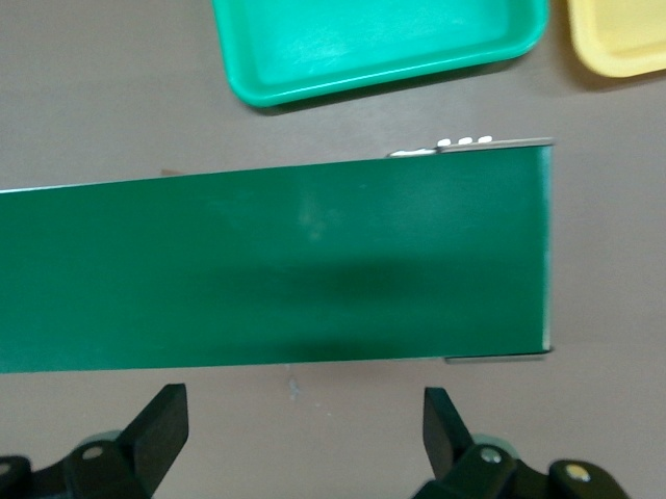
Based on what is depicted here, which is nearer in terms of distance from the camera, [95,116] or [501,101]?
[501,101]

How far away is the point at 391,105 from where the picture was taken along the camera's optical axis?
0.342m

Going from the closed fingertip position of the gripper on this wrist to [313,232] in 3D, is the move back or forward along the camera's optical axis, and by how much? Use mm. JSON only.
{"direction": "forward", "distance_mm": 129}

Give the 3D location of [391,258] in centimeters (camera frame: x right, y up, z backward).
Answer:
(4.1, -0.5, -29.2)

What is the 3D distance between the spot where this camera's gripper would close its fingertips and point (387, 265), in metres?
0.146

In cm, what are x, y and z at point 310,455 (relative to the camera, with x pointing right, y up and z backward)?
(-2.5, -20.5, -40.2)

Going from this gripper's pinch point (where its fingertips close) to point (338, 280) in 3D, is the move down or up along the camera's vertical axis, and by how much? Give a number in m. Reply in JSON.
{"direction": "up", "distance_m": 0.039}

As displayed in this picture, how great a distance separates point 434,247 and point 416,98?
0.137 m

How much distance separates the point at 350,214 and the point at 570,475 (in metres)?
0.214

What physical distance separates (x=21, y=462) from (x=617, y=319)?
16.42 inches

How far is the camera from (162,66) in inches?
13.88

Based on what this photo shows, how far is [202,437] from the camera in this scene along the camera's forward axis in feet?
1.339

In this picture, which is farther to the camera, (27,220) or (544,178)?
(27,220)

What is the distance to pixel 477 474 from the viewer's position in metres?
0.097

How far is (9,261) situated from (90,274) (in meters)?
0.067

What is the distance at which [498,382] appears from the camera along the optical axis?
37.3 cm

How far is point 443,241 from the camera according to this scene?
0.944 ft

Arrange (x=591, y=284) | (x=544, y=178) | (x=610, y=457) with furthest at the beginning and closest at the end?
(x=610, y=457), (x=591, y=284), (x=544, y=178)

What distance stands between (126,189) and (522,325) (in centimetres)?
31.0

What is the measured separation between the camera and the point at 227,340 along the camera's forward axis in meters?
0.309

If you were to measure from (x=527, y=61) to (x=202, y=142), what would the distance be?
0.934 feet

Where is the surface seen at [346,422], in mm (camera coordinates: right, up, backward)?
(10, -168, -392)

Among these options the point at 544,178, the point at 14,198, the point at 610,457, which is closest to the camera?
the point at 544,178

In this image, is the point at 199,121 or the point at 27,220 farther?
the point at 199,121

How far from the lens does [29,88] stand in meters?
0.366

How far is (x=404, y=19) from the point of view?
32.9 cm

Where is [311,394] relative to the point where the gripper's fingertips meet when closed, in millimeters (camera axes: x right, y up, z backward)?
(-12, -80, -226)
